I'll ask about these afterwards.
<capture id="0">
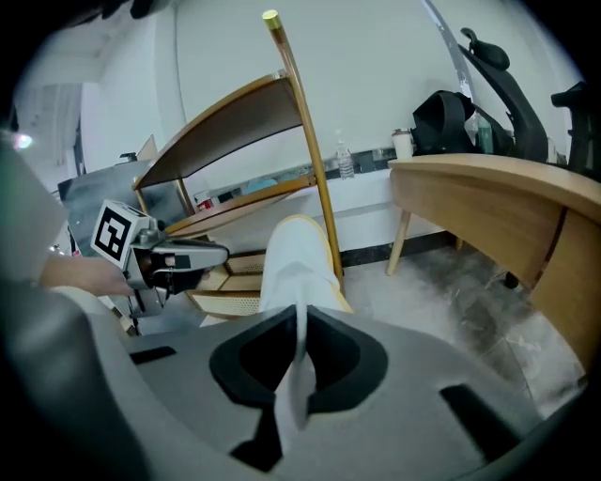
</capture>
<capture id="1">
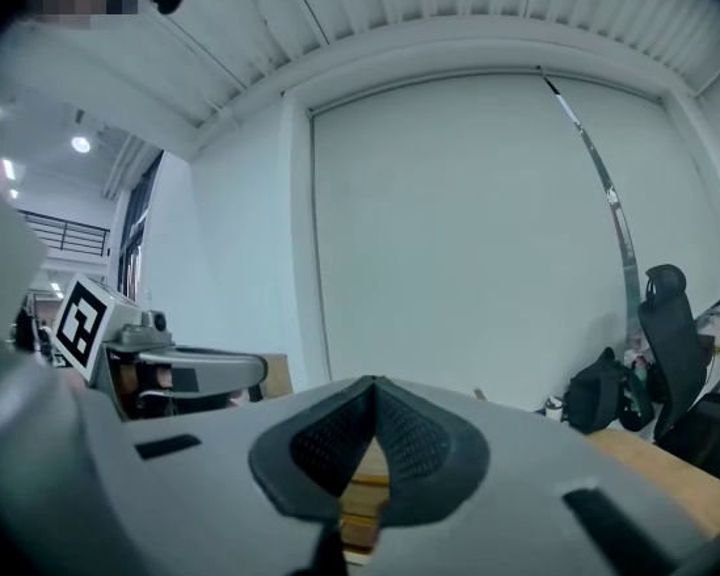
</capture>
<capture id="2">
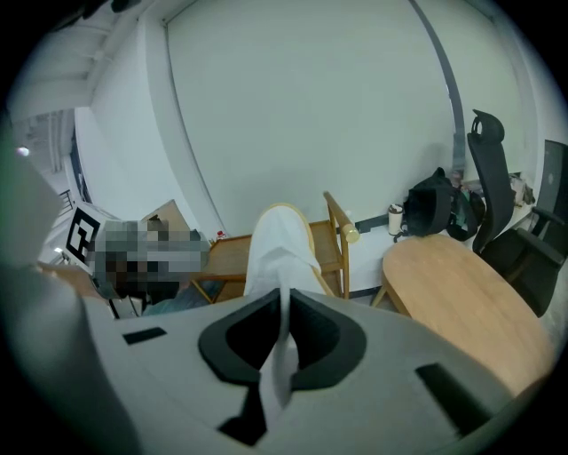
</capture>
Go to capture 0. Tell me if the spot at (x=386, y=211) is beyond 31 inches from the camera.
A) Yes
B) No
B
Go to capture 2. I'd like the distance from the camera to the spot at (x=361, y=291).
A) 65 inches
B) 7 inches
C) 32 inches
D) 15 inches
C
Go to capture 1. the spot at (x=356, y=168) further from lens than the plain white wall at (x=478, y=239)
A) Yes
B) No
A
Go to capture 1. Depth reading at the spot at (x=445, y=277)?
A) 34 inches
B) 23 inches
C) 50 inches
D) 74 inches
A
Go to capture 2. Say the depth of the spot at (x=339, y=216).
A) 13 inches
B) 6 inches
A
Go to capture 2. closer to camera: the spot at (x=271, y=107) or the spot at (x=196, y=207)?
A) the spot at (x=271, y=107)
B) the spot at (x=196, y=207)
A
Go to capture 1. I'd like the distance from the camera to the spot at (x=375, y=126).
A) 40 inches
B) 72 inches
A
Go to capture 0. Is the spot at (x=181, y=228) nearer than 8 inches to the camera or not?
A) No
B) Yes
A
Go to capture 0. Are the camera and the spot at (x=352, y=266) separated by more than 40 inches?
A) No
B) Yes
A
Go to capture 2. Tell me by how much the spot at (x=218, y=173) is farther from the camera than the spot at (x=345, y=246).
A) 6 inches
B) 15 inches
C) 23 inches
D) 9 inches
B
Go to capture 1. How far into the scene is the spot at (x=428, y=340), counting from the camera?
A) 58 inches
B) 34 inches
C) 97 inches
B
